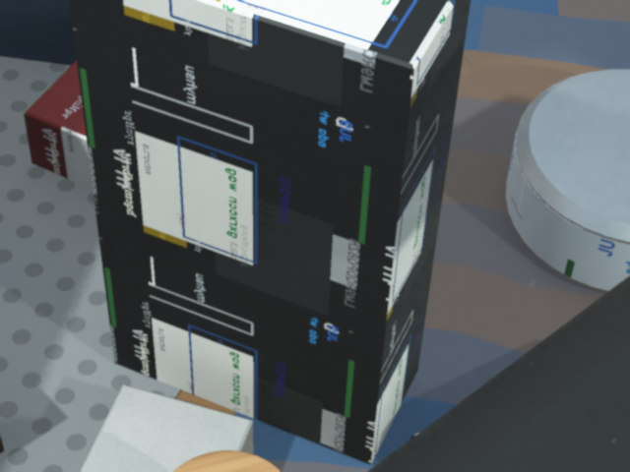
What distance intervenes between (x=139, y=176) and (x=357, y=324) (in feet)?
0.24

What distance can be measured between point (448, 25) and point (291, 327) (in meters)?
0.11

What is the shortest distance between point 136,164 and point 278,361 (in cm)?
7.7

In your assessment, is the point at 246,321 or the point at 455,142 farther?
the point at 455,142

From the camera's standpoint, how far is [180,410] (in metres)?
0.43

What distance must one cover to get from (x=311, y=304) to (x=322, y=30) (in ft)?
0.32

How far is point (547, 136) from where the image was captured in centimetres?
49.5

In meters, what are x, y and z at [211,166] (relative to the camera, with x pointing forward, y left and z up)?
(0.375, 0.027, 0.018)

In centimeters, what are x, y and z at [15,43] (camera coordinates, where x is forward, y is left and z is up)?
(55.7, 11.6, 7.5)

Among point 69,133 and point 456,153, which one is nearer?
point 69,133

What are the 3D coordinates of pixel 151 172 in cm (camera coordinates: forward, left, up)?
(38.8, 4.4, 1.7)

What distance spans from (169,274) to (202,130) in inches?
2.58

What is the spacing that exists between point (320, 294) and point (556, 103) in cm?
15.3

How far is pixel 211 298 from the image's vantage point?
1.370 feet

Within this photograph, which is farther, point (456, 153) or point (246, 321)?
point (456, 153)

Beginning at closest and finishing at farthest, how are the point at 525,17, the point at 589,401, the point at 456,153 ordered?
the point at 589,401, the point at 456,153, the point at 525,17

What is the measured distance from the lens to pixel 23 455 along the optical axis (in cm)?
44.3

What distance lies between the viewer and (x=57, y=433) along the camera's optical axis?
44.9 cm

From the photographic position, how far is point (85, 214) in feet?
1.67

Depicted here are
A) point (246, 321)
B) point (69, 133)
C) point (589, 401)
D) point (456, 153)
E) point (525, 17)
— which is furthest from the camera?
point (525, 17)

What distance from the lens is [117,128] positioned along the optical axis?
0.38 meters

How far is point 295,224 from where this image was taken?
0.38 metres

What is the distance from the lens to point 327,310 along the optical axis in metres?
0.40
